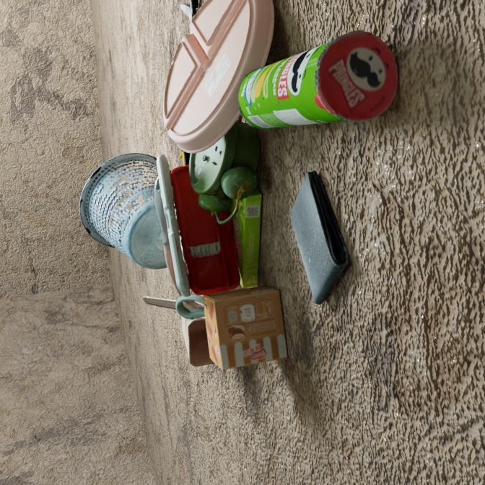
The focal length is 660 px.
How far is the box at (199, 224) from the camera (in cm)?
95.1
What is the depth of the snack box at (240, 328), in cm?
91.5
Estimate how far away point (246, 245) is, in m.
0.966
